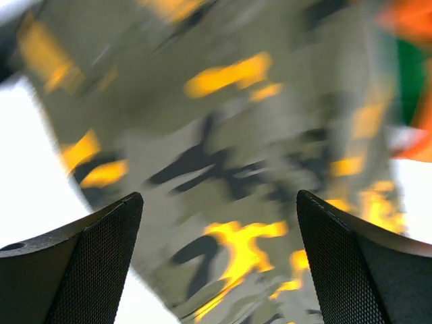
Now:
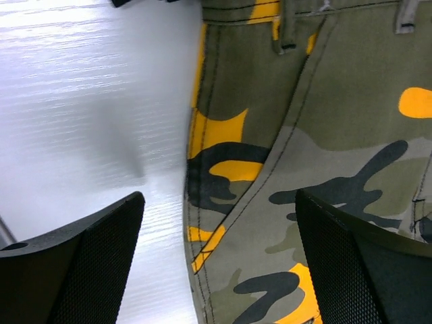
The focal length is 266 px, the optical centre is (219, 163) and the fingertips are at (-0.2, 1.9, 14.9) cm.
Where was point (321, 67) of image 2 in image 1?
[129, 82]
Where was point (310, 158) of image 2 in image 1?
[159, 143]
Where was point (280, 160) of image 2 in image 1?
[137, 151]
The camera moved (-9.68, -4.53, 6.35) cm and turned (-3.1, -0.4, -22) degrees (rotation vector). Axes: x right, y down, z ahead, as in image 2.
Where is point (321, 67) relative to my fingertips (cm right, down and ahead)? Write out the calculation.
Same point in image 1: (129, 82)
Lens distortion: small
Corrected for the turn = (129, 82) rotated by (3.1, 0.4, 22) degrees = (169, 38)
Parallax in x = 169 − 321 = -152 px
Pixels from centre = 169 − 219 = -50 px
Depth = (focal length × move right − pixels from centre × move ahead) / parallax = (266 × (-9.68) − (-50) × 6.35) / (-152) = (-2574.88 − (-317.5)) / (-152) = -2257.38 / (-152) = 14.9 cm
Right of the camera = (x − centre x) × depth / focal length = (321 − 219) × 14.9 / 266 = 5.7 cm
Down from the camera = (y − centre y) × depth / focal length = (67 − 163) × 14.9 / 266 = -5.4 cm
Offset = (right, down, depth) − fingertips = (5.7, -5.4, 14.9) − (-0.2, 1.9, 14.9) = (5.9, -7.3, 0.0) cm
Between the fingers? no
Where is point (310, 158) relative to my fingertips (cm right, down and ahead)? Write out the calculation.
Same point in image 1: (159, 143)
Lens distortion: small
Corrected for the turn = (159, 143) rotated by (3.1, 0.4, 22) degrees = (175, 108)
Parallax in x = 175 − 310 = -135 px
Pixels from centre = 175 − 219 = -44 px
Depth = (focal length × move right − pixels from centre × move ahead) / parallax = (266 × (-9.68) − (-44) × 6.35) / (-135) = (-2574.88 − (-279.4)) / (-135) = -2295.48 / (-135) = 17.0 cm
Right of the camera = (x − centre x) × depth / focal length = (310 − 219) × 17.0 / 266 = 5.8 cm
Down from the camera = (y − centre y) × depth / focal length = (158 − 163) × 17.0 / 266 = -0.3 cm
Offset = (right, down, depth) − fingertips = (5.8, -0.3, 17.0) − (-0.2, 1.9, 14.9) = (6.0, -2.2, 2.1) cm
Between the fingers? no
